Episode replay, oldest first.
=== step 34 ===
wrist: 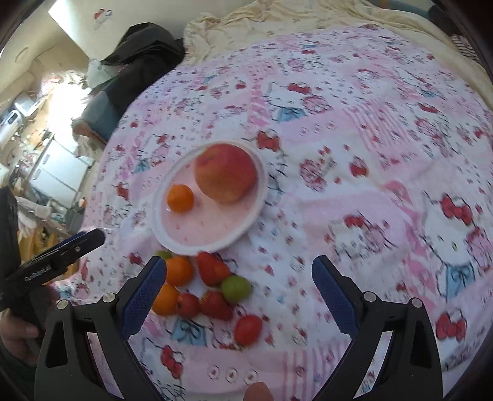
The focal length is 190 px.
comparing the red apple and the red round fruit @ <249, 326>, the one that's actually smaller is the red round fruit.
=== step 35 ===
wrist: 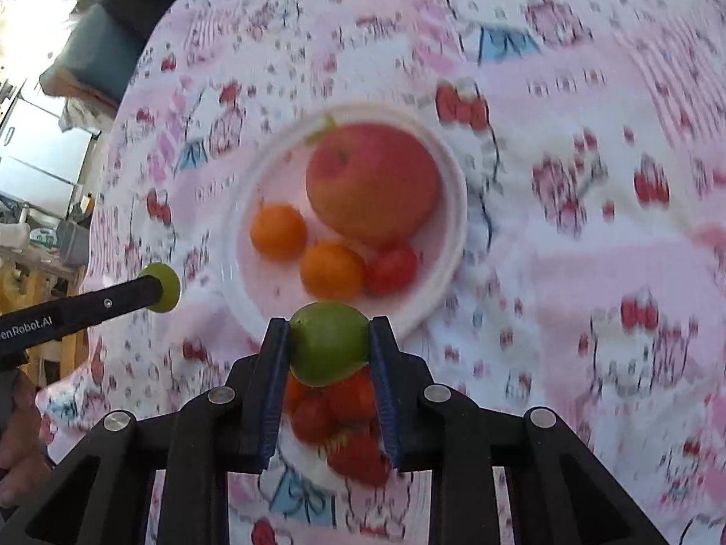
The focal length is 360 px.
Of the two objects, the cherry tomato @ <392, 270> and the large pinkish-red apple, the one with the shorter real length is the cherry tomato.
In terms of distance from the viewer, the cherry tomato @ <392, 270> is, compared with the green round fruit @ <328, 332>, farther.
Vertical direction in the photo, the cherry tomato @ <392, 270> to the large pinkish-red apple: up.
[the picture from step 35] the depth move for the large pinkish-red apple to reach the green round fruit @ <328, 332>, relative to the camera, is closer
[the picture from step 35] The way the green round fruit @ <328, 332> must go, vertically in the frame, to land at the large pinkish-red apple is up.
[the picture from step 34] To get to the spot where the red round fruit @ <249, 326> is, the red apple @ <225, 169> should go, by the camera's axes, 0.027 m to the right, 0.163 m down and 0.068 m back.
